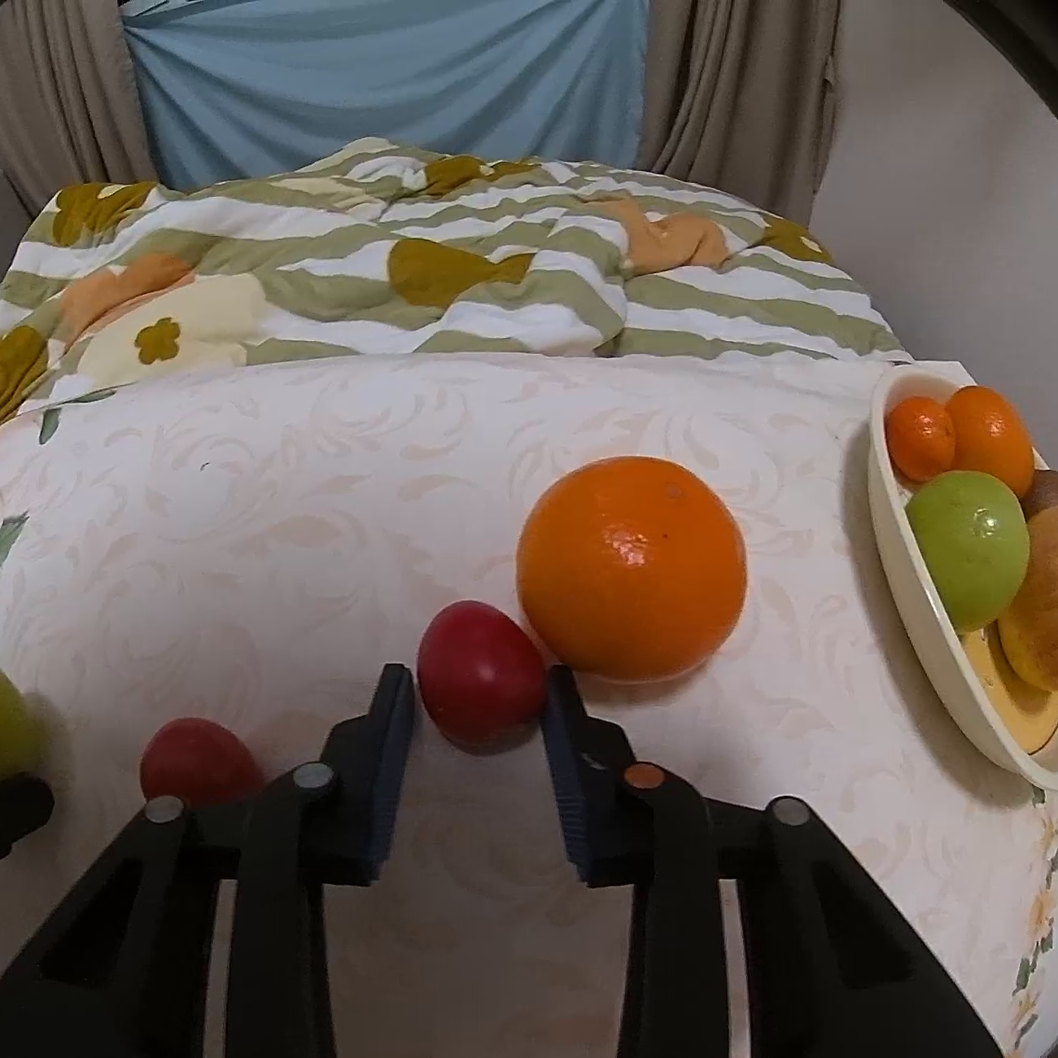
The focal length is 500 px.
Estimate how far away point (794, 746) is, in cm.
11.4
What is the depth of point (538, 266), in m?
0.467
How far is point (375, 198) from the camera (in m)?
0.704
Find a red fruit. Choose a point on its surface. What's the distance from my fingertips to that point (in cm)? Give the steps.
Where the fingertips would meet: pixel (476, 694), depth ~ 12.9 cm
Red fruit: pixel (478, 666), depth ~ 10.5 cm
Forward = object depth - fingertip depth = 10.5 - 12.9 = -2.4 cm
Right of the fingertips ~ 0.0 cm
Down from the fingertips ~ -1.3 cm
Total distance = sqrt(forward**2 + right**2 + down**2) = sqrt((-2.4)**2 + 0.0**2 + (-1.3)**2) = 2.7 cm
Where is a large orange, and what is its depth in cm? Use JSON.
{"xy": [632, 567], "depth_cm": 9.9}
